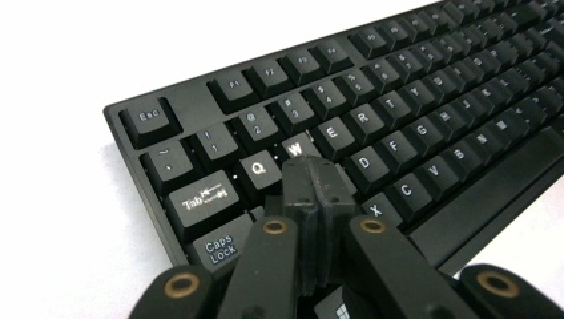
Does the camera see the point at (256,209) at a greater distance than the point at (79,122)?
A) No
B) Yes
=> A
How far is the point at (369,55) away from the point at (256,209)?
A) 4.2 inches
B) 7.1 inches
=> A
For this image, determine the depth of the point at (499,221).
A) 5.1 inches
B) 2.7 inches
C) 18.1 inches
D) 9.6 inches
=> A
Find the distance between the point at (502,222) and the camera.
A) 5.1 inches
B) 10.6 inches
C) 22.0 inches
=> A
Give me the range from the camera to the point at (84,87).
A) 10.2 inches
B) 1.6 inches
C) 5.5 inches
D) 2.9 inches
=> C
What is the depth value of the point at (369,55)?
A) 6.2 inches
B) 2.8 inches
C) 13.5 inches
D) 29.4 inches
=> A
